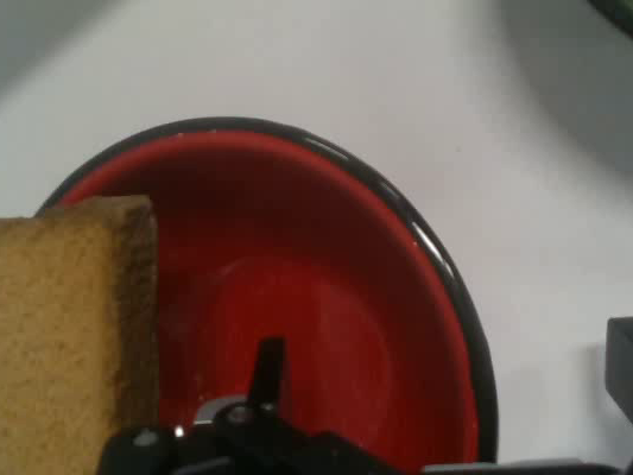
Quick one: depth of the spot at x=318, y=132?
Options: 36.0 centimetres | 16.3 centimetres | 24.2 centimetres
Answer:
24.2 centimetres
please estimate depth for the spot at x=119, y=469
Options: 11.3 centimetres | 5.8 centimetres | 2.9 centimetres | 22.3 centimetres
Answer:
11.3 centimetres
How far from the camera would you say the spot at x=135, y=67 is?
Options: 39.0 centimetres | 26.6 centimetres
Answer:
26.6 centimetres
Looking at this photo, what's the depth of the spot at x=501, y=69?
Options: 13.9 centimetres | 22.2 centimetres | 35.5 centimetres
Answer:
22.2 centimetres
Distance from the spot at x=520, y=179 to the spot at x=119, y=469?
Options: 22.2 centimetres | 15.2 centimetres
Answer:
15.2 centimetres
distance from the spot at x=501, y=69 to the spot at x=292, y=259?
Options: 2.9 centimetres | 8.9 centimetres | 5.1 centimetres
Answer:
8.9 centimetres
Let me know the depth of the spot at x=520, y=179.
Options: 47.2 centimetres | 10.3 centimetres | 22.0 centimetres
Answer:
22.0 centimetres
